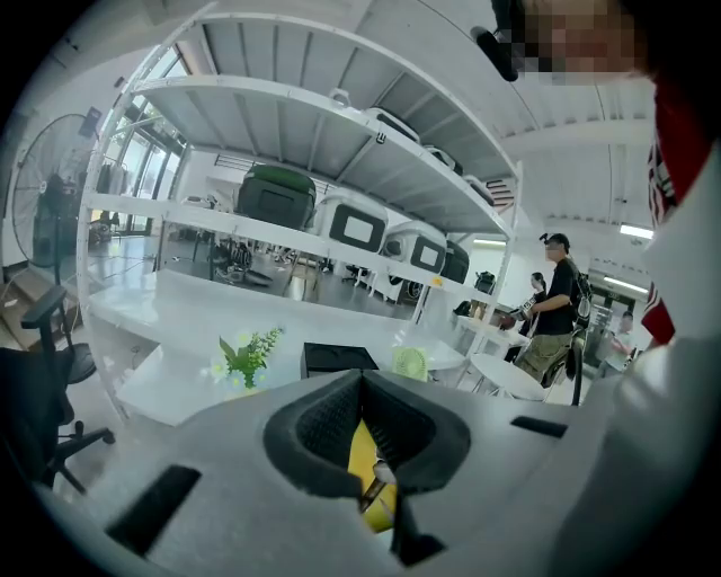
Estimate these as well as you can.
estimated 3D distance, the spot at pixel 337,205 to the spot at pixel 358,433 = 69.3cm
camera-to-spot at pixel 255,325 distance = 61.9cm
range delta the spot at pixel 337,205 minus the spot at pixel 231,228 = 24.0cm
distant one of the spot at pixel 245,262, the spot at pixel 427,240 = The spot at pixel 245,262
depth at the spot at pixel 325,365 = 40.5cm
